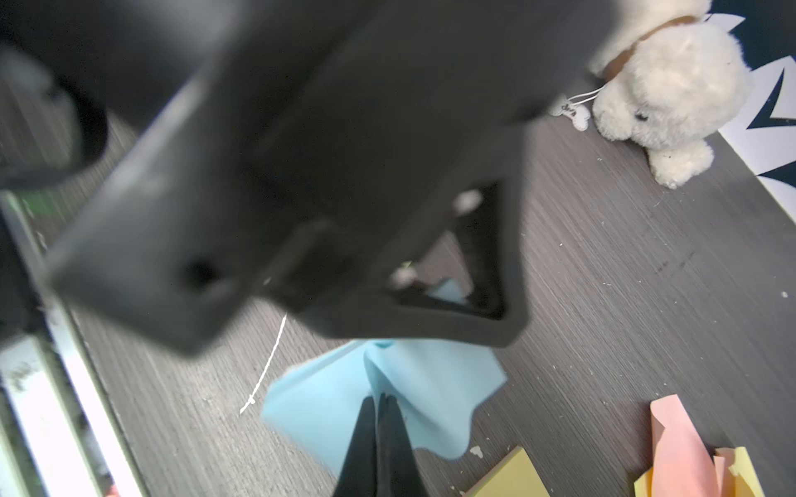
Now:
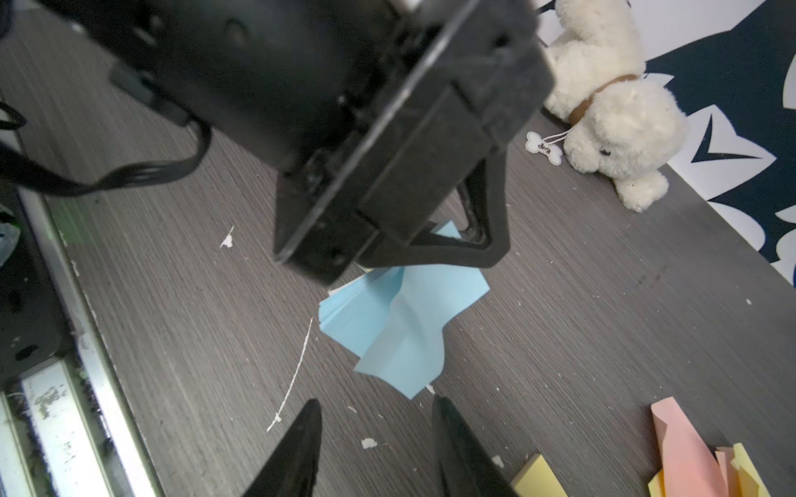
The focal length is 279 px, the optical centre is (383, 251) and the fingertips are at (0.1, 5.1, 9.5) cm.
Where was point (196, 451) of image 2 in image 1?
[169, 428]
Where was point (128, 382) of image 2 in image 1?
[101, 359]
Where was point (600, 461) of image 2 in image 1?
[586, 456]
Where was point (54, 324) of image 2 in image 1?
[20, 299]
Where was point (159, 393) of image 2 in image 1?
[131, 370]
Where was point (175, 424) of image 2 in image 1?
[147, 401]
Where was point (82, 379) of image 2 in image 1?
[55, 353]
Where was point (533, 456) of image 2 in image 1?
[515, 448]
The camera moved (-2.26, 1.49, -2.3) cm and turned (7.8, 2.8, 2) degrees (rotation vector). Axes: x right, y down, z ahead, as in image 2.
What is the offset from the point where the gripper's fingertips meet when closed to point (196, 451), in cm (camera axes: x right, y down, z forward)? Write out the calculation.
Same point in image 1: (169, 428)
Lens distortion: small
Corrected for the turn = (169, 428) rotated by (-7.8, -2.8, -2) degrees = (129, 505)
Shift in x = 129 - 196 = -67 px
Pixels from centre = 129 - 383 = -254 px
Depth = (focal length * move right - pixels from centre * move ahead) / shift = (279 * (-2.26) - (-254) * (-2.3)) / (-67) = (-630.54 - 584.2) / (-67) = -1214.74 / (-67) = 18.1 cm
Right of the camera ≈ -12.1 cm
Down from the camera ≈ 12.1 cm
From the fingertips = (right, down, depth) - fingertips = (-12.1, 12.1, 18.1) - (0.1, 5.1, 9.5) = (-12.2, 7.0, 8.6) cm
Between the fingers? no
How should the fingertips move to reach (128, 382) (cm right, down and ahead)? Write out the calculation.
Same point in image 1: (101, 359)
Lens distortion: small
Corrected for the turn = (101, 359) rotated by (-7.8, -2.8, -2) degrees = (55, 425)
Shift in x = 55 - 128 = -73 px
Pixels from centre = 55 - 383 = -328 px
Depth = (focal length * move right - pixels from centre * move ahead) / shift = (279 * (-2.26) - (-328) * (-2.3)) / (-73) = (-630.54 - 754.4) / (-73) = -1384.94 / (-73) = 19.0 cm
Right of the camera ≈ -17.4 cm
Down from the camera ≈ 8.3 cm
From the fingertips = (right, down, depth) - fingertips = (-17.4, 8.3, 19.0) - (0.1, 5.1, 9.5) = (-17.5, 3.2, 9.5) cm
Between the fingers? no
